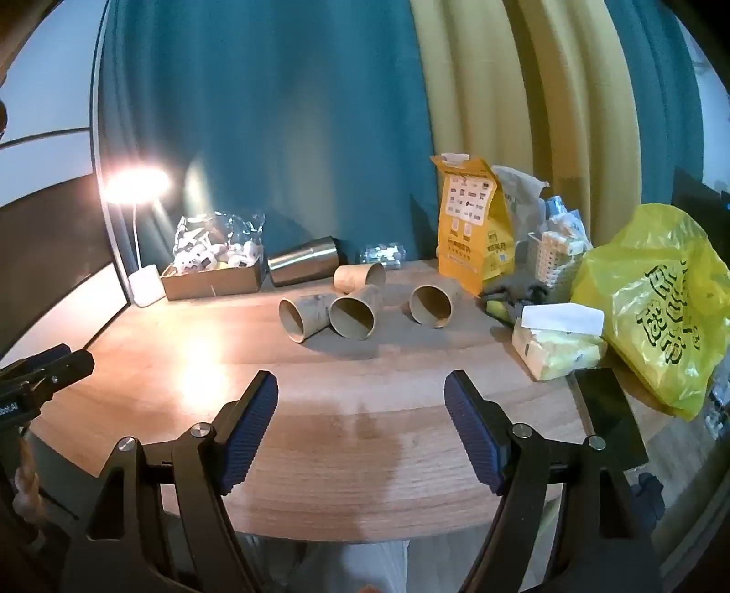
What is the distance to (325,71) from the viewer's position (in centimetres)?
45.9

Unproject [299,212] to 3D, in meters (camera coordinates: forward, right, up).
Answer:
(0.636, -0.146, 0.205)

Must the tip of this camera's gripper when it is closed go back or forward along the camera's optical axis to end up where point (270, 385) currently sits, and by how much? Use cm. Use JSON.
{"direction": "back", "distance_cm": 2.7}

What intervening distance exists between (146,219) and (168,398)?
506mm

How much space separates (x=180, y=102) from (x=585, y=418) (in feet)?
3.10

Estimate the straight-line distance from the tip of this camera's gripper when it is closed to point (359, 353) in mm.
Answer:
272

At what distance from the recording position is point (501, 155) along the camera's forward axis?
54.4cm

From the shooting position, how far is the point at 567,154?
0.46 meters

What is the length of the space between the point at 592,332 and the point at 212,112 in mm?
819

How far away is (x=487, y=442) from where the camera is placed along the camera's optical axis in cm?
7.0

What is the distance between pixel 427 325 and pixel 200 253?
0.51 m

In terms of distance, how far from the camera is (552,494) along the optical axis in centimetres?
17.0

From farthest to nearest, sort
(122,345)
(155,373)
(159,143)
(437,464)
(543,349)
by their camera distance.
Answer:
(159,143), (122,345), (155,373), (543,349), (437,464)

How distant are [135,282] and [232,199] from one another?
343 mm

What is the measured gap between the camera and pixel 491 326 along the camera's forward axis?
1.378 ft

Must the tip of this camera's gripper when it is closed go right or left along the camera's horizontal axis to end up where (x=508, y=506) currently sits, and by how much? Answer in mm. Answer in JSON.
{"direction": "right", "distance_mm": 33}

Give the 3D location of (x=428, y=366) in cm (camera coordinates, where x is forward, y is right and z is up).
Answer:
(36.1, 8.9, -9.1)

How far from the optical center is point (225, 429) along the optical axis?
0.07 m

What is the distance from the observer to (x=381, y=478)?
0.23 metres

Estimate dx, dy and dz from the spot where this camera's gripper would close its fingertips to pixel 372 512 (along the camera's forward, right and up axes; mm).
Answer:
(65, 9, -152)

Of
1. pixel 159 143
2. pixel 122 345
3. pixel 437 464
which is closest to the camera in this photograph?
pixel 437 464

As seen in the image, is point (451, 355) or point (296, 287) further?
point (296, 287)

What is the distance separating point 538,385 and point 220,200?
728mm

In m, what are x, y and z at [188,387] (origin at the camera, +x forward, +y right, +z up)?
(0.336, -0.249, -0.129)

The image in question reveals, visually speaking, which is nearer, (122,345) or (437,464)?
(437,464)

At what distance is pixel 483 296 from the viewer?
46.0 centimetres

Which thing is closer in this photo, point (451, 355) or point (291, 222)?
point (451, 355)
